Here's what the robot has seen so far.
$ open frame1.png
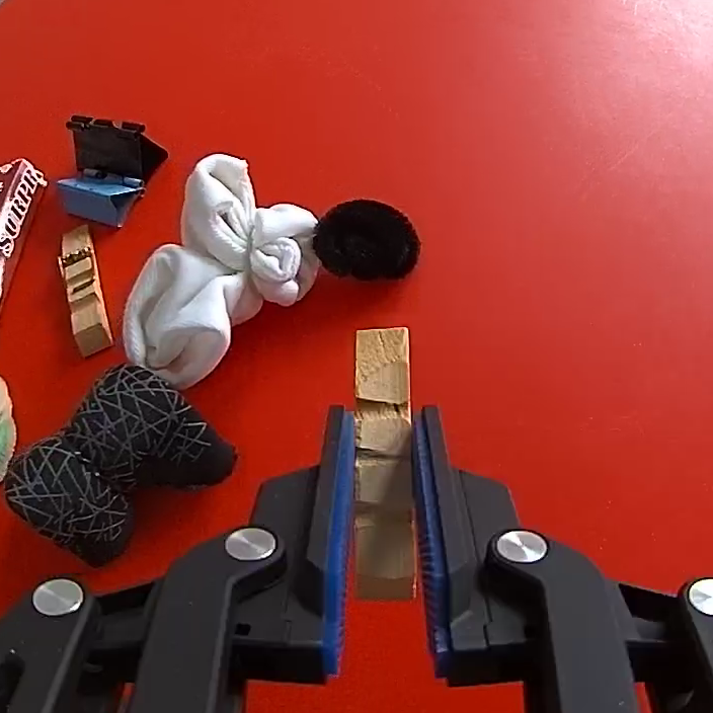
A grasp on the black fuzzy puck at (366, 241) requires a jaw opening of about three centimetres.
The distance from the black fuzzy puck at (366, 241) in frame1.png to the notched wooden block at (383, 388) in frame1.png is seven centimetres.
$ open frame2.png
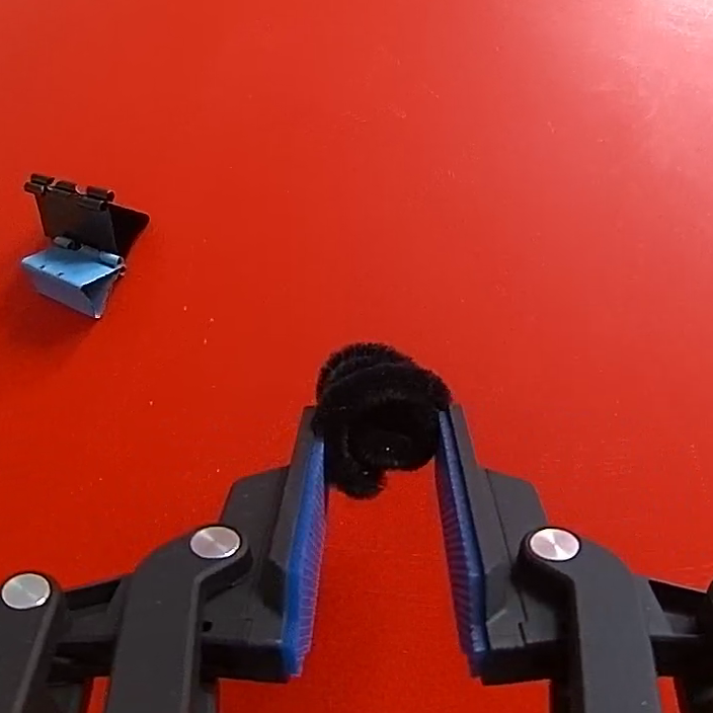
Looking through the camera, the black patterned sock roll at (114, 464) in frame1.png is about fourteen centimetres away.
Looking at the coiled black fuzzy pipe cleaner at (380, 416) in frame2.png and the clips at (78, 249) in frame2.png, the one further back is the clips.
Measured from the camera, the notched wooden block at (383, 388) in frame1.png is thirteen centimetres away.
